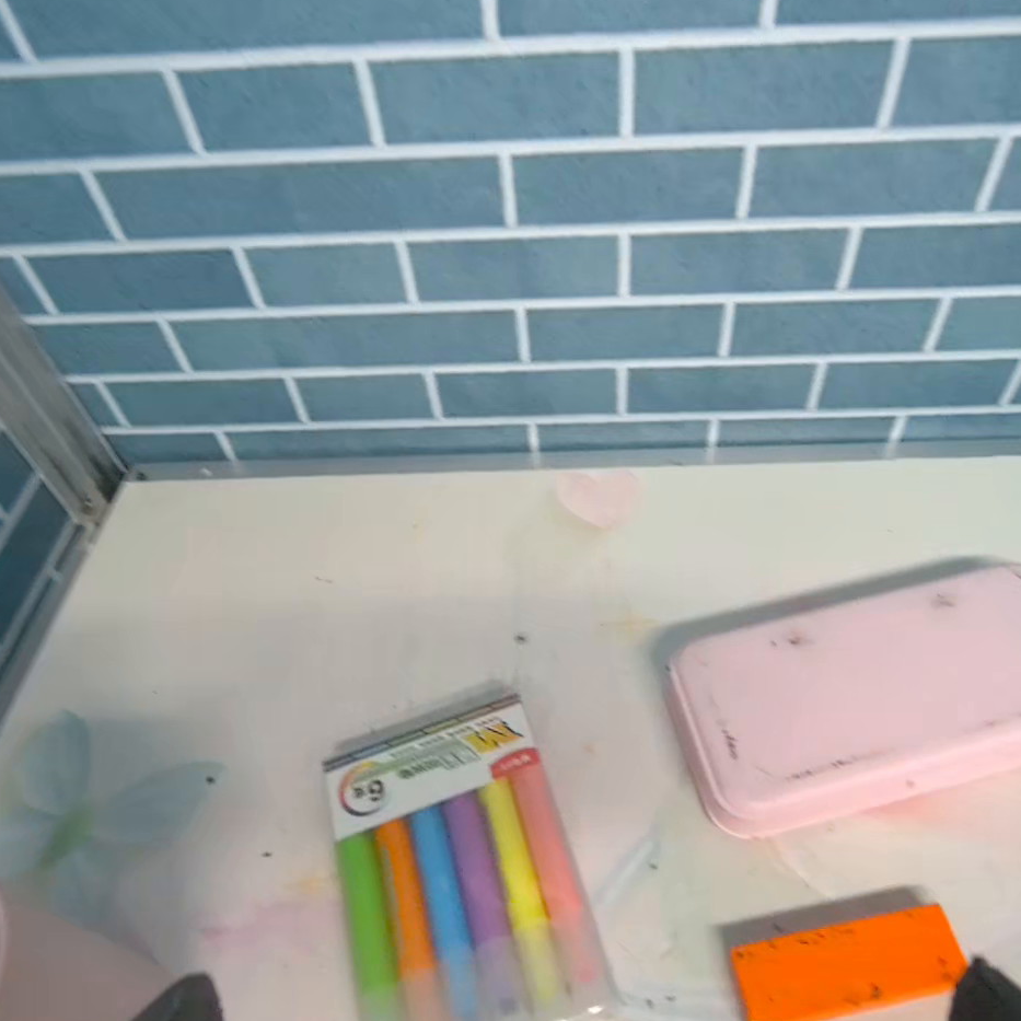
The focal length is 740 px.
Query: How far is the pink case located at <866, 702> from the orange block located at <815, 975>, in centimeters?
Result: Approximately 11.0 cm
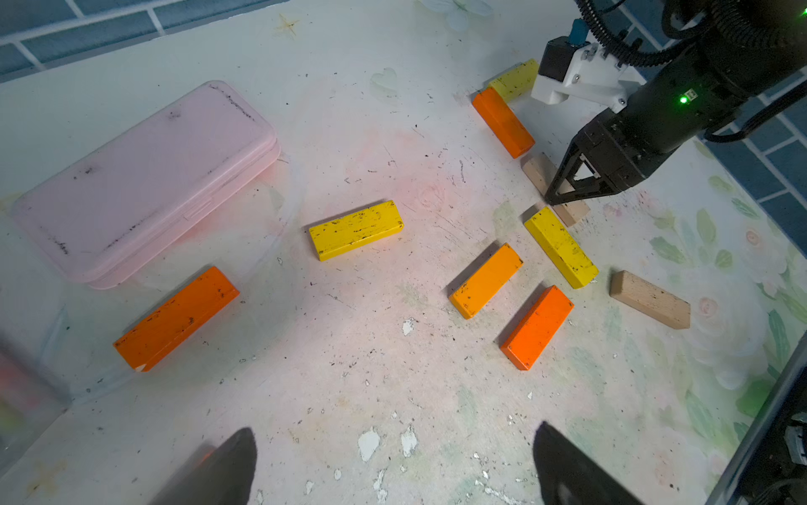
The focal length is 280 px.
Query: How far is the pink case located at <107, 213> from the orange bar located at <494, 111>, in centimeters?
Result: Approximately 39.1 cm
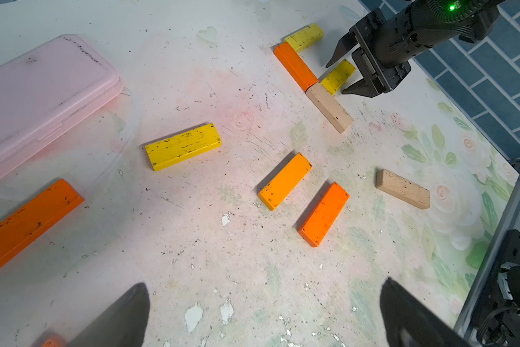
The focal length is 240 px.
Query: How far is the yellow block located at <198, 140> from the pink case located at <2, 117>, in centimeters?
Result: Approximately 19.3 cm
